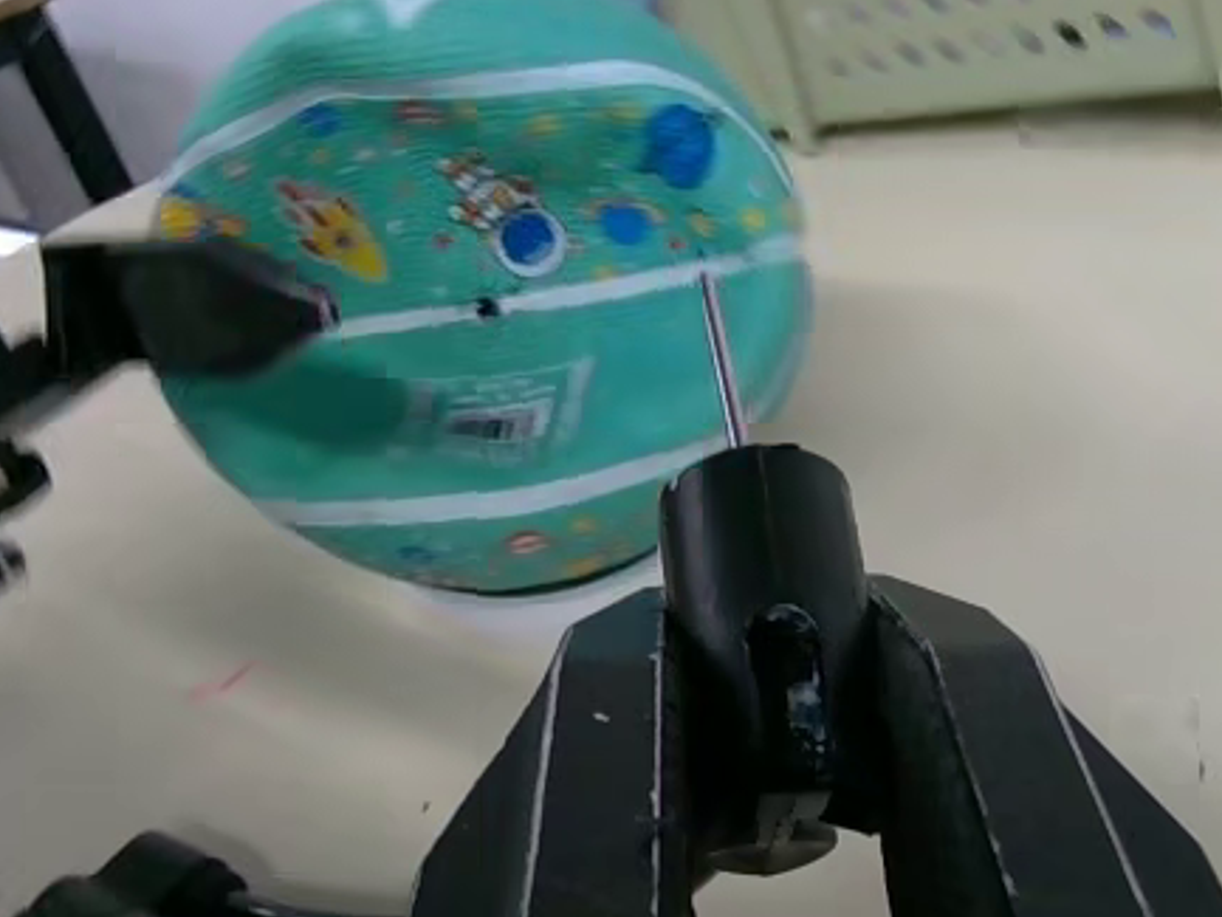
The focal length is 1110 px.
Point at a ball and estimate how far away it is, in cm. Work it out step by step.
Location: (495, 277)
Opposite edges: (263, 509), (678, 40)
Size in the image = √((678 − 263)² + (509 − 40)²) = 626 px
Real size ≈ 15.2 cm
Distance = focal length × real size / size in the image = 1110 × 15.2 / 626 = 27.0 cm
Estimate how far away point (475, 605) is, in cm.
32.5
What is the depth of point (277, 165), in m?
0.260
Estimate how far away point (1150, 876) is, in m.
0.064
